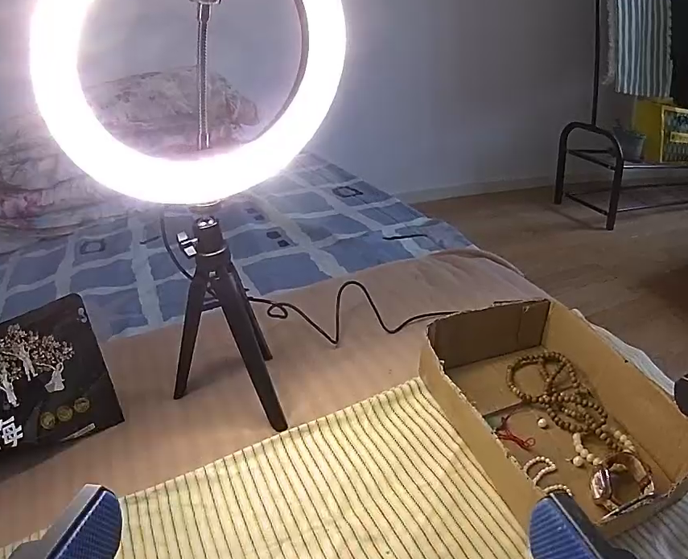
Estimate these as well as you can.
Measure how far the surface at x=33, y=417 and the black tripod at x=241, y=330 are from each other. Use a full sentence.
=> Measured in 3D, the distance from the surface at x=33, y=417 to the black tripod at x=241, y=330 is 224 millimetres.
Measure how far the box at x=661, y=408 and the black printed bag at x=5, y=392 are from each other. Use a full sentence.
=> Measured in 3D, the distance from the box at x=661, y=408 to the black printed bag at x=5, y=392 is 612 millimetres.
Measure how far the surface at x=515, y=298 and the surface at x=444, y=190 are from each other. Use a full sentence.
=> Measured in 3D, the distance from the surface at x=515, y=298 to the surface at x=444, y=190 is 1503 millimetres.
Measure how far the surface at x=10, y=162 and the surface at x=549, y=376 are from each other. Use a full sentence.
=> Measured in 3D, the distance from the surface at x=10, y=162 to the surface at x=549, y=376 is 1140 millimetres.
